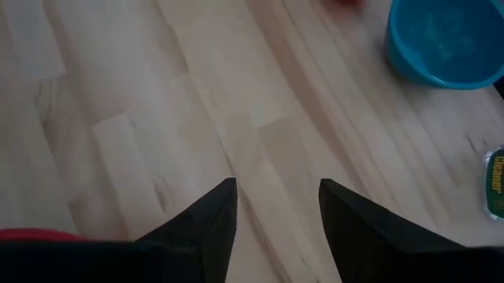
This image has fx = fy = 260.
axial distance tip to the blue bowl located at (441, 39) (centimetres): 28.3
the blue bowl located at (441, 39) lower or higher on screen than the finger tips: higher
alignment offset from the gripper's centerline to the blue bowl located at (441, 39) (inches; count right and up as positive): [9.9, 2.6]
